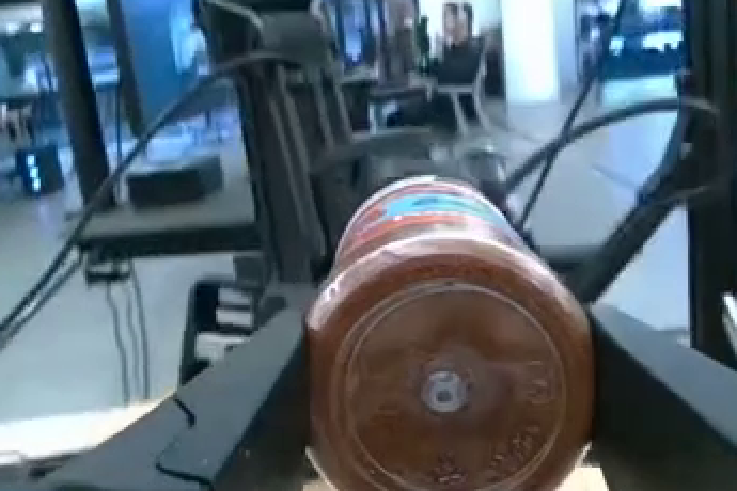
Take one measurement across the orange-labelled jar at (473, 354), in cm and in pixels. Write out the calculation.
Actual size ≈ 3.7 cm
Endpoints: (308, 354), (592, 354)
Size in pixels = 592 − 308 = 284 px
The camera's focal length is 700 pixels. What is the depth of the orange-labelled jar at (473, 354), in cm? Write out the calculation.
Depth = focal length × actual size ÷ size in pixels = 700 × 3.7 ÷ 284 = 9.1 cm
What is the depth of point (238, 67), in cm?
41.7
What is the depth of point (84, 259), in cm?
101.2
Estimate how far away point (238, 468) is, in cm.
6.5
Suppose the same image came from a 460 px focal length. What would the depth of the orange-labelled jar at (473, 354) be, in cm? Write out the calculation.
Depth = focal length × actual size ÷ size in pixels = 460 × 3.7 ÷ 284 = 6.0 cm
